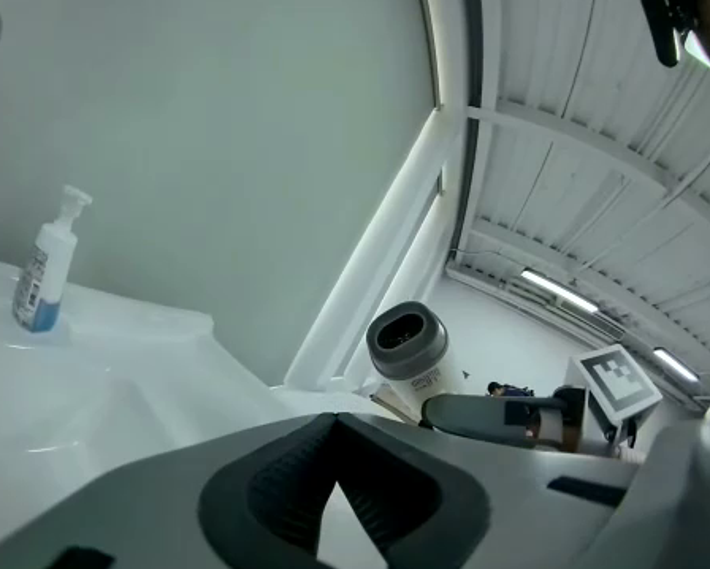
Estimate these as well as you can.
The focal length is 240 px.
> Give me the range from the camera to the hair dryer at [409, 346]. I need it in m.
about 0.168 metres
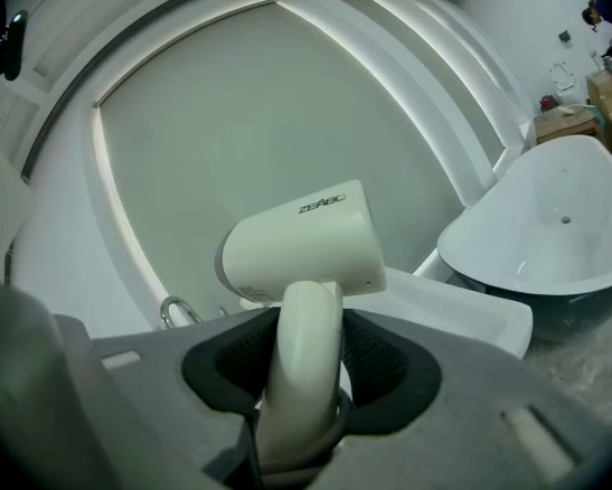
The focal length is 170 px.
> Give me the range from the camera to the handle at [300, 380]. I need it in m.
about 0.073 metres
